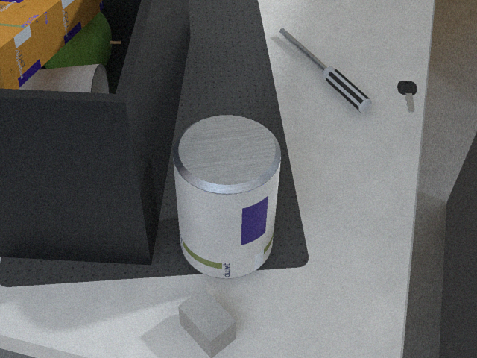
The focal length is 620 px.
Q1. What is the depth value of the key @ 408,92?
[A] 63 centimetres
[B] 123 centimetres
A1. A

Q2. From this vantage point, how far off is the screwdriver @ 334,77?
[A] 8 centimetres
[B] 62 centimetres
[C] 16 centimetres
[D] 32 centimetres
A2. B

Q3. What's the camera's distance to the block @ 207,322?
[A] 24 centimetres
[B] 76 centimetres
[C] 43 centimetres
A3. C

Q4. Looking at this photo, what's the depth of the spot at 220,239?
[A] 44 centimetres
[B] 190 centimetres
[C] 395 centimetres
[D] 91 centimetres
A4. A

